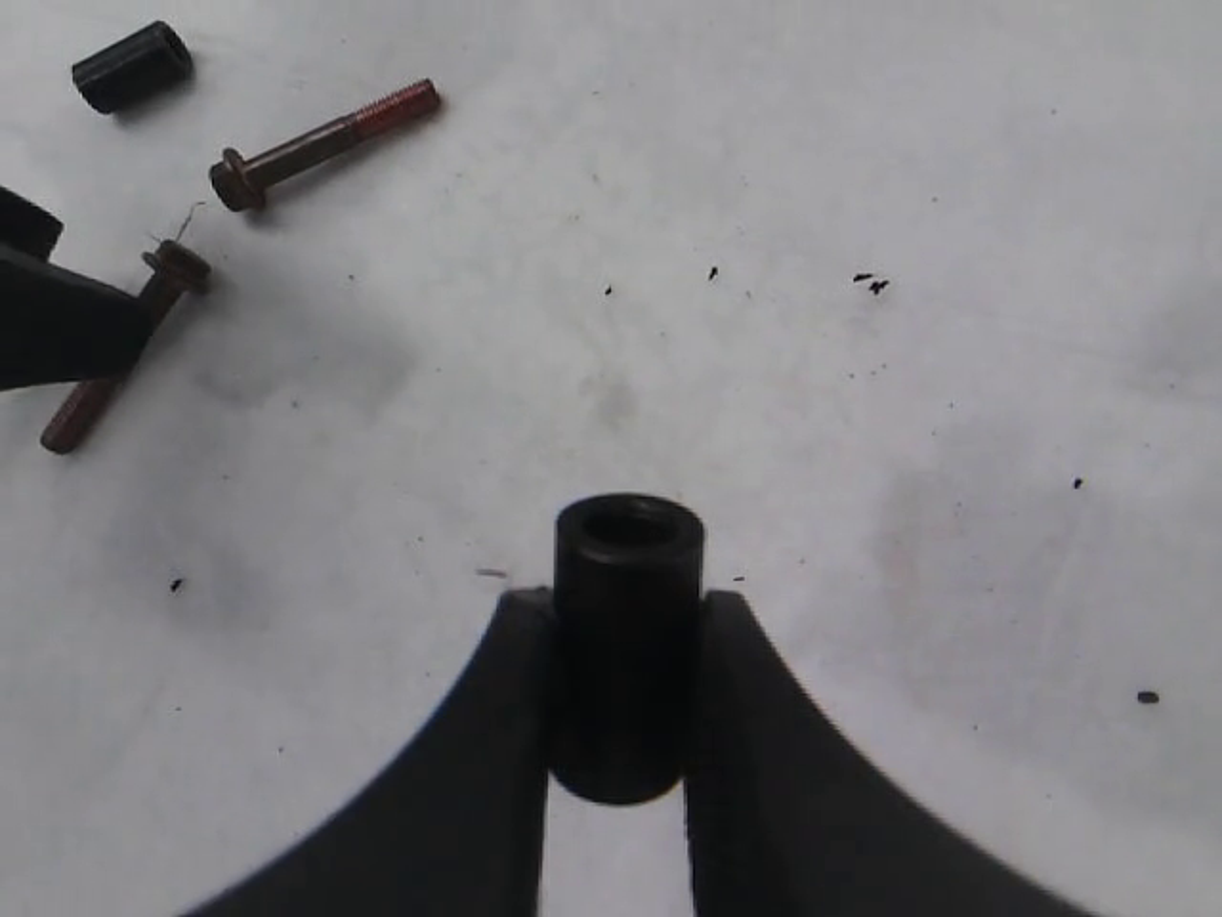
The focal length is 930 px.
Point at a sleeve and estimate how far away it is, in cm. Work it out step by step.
Location: (629, 575)
Edge pixels: (617, 804), (632, 493)
Size in the image = √((632 - 617)² + (804 - 493)²) = 311 px
True size ≈ 3.7 cm
Depth = focal length × true size / size in the image = 930 × 3.7 / 311 = 11.1 cm
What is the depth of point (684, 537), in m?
0.109
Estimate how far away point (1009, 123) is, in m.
0.249
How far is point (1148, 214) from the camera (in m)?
0.236
